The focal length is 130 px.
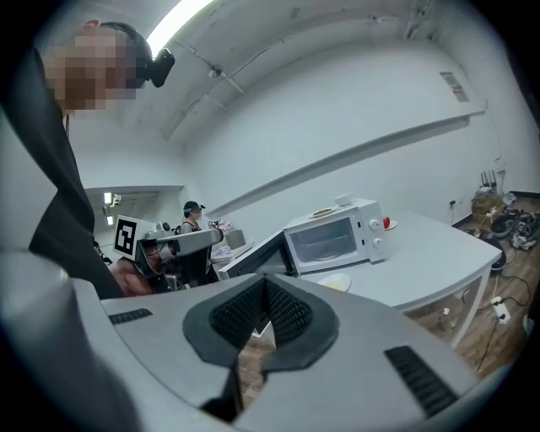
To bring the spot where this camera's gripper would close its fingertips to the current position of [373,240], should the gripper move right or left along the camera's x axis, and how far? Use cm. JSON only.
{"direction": "right", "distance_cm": 41.9}

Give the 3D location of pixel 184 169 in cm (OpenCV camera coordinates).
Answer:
(-172.9, -89.7, 226.0)

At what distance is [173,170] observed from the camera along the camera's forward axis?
202.7cm

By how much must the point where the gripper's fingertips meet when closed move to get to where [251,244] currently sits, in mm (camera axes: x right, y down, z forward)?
(-287, 457, 1931)

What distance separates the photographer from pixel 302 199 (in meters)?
1.671

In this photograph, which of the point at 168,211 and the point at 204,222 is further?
the point at 168,211

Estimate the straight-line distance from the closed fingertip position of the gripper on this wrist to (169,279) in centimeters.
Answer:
17.6

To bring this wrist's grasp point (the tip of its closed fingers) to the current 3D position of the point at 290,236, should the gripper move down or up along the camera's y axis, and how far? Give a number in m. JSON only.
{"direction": "down", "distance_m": 0.059}

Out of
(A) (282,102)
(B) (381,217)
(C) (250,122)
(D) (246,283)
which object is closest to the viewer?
(D) (246,283)

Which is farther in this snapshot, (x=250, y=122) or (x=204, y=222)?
(x=204, y=222)

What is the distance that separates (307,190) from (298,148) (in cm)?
55.2

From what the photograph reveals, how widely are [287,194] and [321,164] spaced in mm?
607

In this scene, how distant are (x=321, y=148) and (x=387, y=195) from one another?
3.270 ft

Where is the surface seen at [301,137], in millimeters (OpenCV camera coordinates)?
(406, -948, 1434)

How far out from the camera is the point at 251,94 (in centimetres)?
157.4

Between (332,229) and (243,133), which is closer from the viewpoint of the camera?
(332,229)

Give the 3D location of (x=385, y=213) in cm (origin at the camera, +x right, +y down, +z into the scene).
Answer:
(143.8, 0.0, 126.4)

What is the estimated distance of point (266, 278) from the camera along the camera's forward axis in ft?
0.324

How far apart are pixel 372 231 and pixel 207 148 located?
2559 millimetres

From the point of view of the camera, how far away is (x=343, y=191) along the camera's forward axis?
4.744 feet

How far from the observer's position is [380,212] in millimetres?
393

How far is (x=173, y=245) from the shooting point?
0.533ft

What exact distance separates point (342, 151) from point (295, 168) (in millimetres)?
606

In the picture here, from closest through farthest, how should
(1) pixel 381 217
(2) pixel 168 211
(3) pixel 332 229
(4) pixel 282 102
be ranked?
(1) pixel 381 217 < (3) pixel 332 229 < (4) pixel 282 102 < (2) pixel 168 211

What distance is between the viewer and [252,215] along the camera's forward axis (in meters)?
2.016

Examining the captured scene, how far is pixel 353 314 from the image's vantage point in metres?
0.050

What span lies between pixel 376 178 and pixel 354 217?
4.308ft
